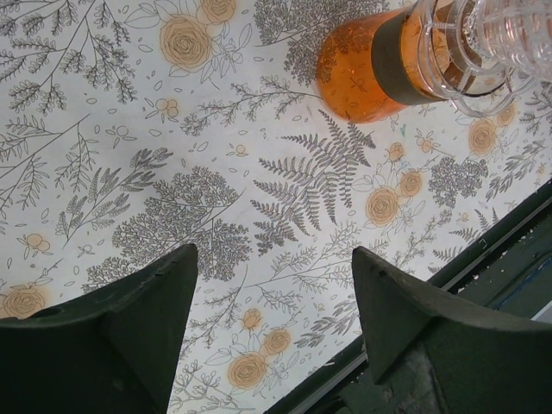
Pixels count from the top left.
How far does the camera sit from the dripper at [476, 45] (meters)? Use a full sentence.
In camera coordinates, the dripper at [476, 45] has a depth of 0.180 m.
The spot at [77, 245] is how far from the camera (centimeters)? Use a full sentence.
The distance between the lens and the spot at [77, 245] is 26.4 cm.
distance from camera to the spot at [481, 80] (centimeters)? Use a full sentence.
The distance between the lens and the spot at [481, 80] is 19.4 cm.
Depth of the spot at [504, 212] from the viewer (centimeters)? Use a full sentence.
In camera coordinates, the spot at [504, 212] has a depth of 40.8 cm.
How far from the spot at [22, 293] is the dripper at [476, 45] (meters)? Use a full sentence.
From the dripper at [476, 45] to the spot at [22, 293] it is 0.351 m.
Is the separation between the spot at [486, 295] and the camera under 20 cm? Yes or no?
no
